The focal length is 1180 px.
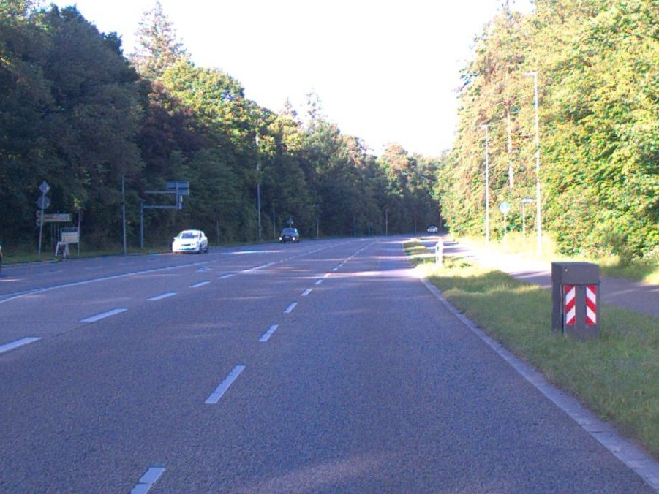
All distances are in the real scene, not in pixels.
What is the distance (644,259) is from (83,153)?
44.5 meters

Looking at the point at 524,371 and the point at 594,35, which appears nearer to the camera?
the point at 524,371

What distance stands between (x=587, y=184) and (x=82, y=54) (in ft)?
129

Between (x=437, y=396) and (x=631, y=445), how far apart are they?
9.11ft

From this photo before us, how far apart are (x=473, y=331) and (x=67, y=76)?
57.5 meters

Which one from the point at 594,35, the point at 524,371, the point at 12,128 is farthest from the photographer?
the point at 12,128

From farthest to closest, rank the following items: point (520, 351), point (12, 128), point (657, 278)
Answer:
1. point (12, 128)
2. point (657, 278)
3. point (520, 351)

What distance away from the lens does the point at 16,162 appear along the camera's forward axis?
69.9m

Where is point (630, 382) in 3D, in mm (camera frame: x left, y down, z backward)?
(-2923, 1256, -11405)

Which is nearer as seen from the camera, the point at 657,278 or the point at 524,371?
the point at 524,371

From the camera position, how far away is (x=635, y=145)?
3548cm

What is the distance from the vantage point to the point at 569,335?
51.4 feet

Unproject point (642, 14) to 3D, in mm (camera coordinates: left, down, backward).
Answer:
(-13156, -9343, -49141)

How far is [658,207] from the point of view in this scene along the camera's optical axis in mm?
36931

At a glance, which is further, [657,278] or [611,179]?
[611,179]

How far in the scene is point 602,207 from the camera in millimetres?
43437

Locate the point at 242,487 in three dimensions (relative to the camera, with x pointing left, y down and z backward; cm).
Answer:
(53, 140, -729)

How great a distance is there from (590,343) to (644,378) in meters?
3.26

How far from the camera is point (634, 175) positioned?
124 feet

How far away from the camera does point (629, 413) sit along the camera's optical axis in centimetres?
967

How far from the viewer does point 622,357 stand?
13546 mm

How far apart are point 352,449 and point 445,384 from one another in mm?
3906

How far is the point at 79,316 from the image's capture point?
846 inches
